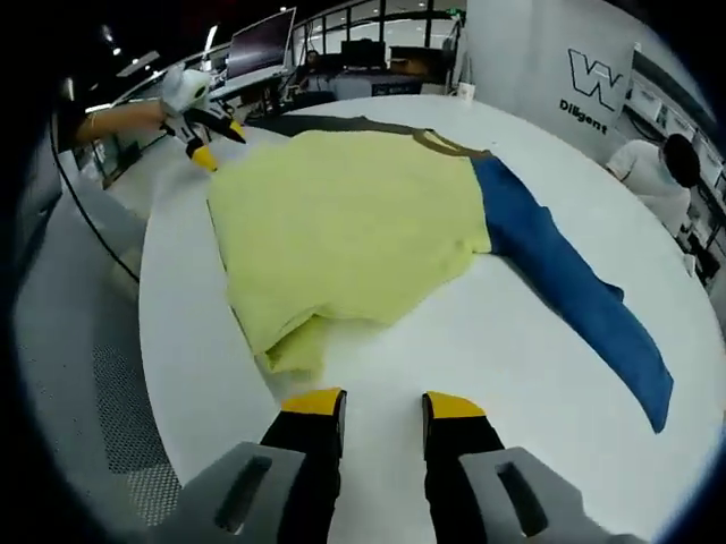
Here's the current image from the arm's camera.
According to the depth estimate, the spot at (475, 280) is 17.0 cm from the camera.
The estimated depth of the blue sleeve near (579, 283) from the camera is 15.6 cm.
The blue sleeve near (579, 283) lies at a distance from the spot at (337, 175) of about 27.2 cm.
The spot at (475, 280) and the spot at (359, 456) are 14.2 cm apart.
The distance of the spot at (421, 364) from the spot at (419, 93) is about 255.3 cm.
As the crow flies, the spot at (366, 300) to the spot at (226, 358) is 10.3 cm.
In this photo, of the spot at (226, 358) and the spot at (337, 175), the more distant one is the spot at (337, 175).
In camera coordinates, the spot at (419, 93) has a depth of 178.0 cm.
